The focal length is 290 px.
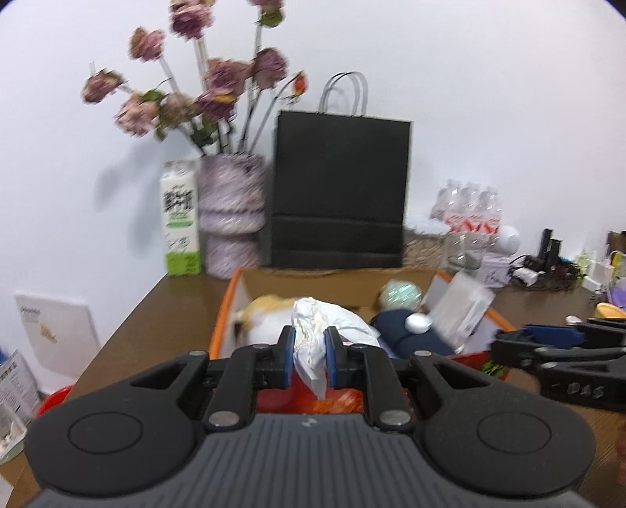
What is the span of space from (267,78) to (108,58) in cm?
50.8

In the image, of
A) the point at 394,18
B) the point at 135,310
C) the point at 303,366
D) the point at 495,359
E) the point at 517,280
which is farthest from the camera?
the point at 517,280

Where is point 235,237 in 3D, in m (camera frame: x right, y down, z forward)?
(-0.142, -0.046, 0.540)

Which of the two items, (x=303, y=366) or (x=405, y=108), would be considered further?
(x=405, y=108)

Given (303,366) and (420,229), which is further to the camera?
(420,229)

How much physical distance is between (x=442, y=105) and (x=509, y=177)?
0.278 meters

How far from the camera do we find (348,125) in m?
0.491

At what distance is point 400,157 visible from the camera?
0.501m

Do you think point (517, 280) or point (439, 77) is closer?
point (439, 77)

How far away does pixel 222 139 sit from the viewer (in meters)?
0.466

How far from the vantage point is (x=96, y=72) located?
479mm

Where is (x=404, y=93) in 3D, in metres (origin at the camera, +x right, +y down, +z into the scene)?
(0.215, -0.386, 0.564)

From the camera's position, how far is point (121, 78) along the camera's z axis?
0.370 meters

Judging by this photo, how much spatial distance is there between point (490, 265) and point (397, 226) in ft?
0.819

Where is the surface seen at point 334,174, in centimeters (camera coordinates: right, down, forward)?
(4.4, -16.0, 51.6)

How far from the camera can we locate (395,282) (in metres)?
0.433

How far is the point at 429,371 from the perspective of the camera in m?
0.081

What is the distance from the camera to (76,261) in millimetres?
642

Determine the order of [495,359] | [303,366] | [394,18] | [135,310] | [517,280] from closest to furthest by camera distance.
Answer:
[303,366] → [495,359] → [135,310] → [394,18] → [517,280]

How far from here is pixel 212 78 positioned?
0.350m

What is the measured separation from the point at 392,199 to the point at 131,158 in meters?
0.600

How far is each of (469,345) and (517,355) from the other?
202 millimetres

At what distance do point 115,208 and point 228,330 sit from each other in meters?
0.554
